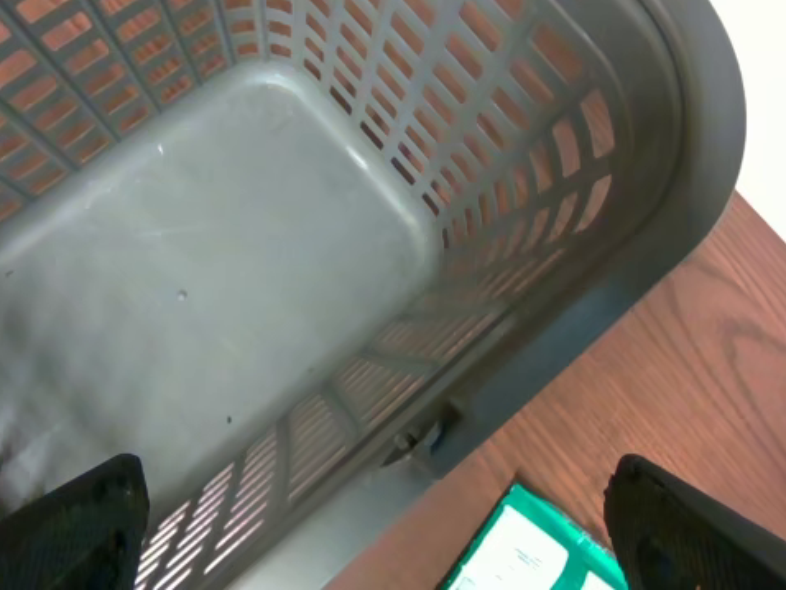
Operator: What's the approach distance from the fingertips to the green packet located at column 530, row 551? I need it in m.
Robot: The green packet located at column 530, row 551: 0.209 m.
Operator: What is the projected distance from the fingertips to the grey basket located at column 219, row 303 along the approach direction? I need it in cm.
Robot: Around 29.1 cm forward.
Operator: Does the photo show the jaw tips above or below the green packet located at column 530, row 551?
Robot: In the photo, the jaw tips are above the green packet located at column 530, row 551.
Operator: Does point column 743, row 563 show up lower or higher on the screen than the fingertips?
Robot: Point column 743, row 563 is lower in the image.
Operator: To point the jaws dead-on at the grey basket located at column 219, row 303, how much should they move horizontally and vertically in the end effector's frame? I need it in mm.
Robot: To center the grey basket located at column 219, row 303 on the tool axis, the gripper moves 118 mm to the left and 112 mm down.
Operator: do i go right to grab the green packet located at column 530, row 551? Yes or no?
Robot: yes
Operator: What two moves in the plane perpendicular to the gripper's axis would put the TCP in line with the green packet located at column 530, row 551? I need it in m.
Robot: Move 0.119 m to the right and 0.284 m down.
